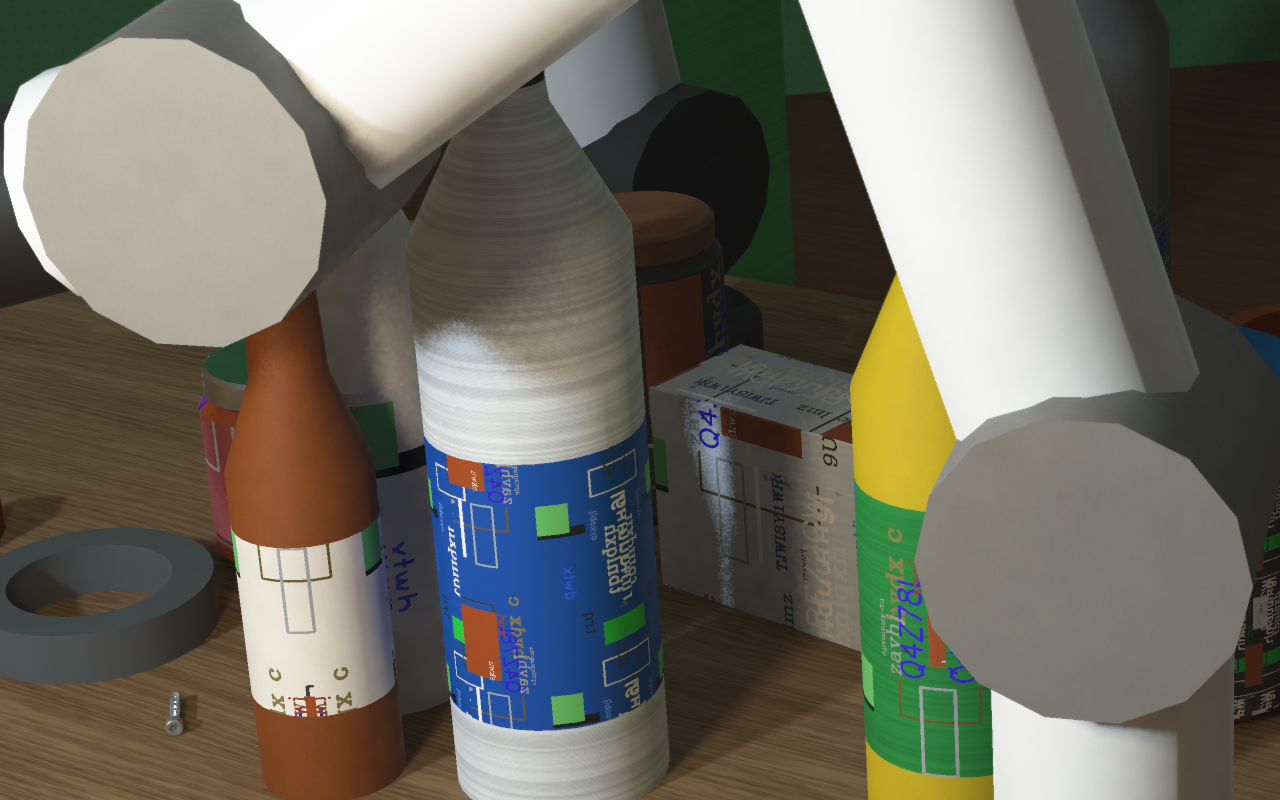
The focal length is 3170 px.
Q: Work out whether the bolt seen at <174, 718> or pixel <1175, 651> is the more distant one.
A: That would be the bolt seen at <174, 718>.
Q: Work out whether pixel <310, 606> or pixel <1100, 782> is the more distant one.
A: That would be pixel <310, 606>.
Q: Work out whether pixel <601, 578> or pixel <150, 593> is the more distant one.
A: That would be pixel <150, 593>.
